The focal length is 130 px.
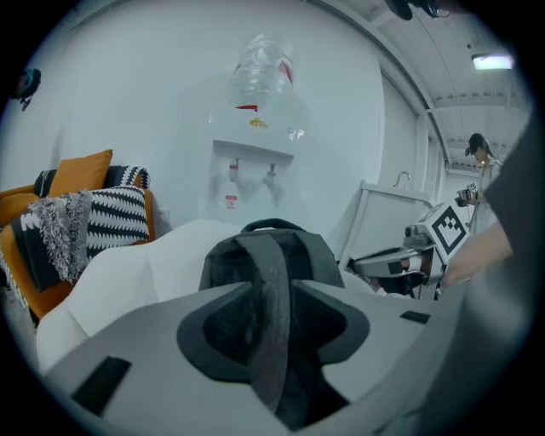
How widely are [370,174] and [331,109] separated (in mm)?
597

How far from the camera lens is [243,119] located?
30.4 cm

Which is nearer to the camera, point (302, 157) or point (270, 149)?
point (270, 149)

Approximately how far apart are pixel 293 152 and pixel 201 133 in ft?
1.650

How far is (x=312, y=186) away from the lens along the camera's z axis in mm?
771

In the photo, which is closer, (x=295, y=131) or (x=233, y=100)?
(x=295, y=131)

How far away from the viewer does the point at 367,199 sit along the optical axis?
0.854m

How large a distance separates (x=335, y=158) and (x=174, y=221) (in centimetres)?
106.2

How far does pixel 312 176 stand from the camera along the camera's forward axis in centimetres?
75.3

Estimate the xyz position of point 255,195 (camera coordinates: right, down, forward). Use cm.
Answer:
(-5.4, -6.9, 40.7)

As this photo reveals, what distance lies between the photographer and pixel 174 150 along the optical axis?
521mm

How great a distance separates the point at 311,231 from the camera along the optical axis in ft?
2.829

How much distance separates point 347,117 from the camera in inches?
27.57

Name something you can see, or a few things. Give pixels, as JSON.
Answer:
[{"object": "water dispenser", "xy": [256, 161]}, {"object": "shoulder strap", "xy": [270, 328]}]

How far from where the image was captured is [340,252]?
3.348ft

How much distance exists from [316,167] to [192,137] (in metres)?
0.716

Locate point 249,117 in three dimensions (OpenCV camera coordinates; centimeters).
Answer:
(-6.1, -27.9, 30.8)

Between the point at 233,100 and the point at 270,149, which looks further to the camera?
the point at 233,100
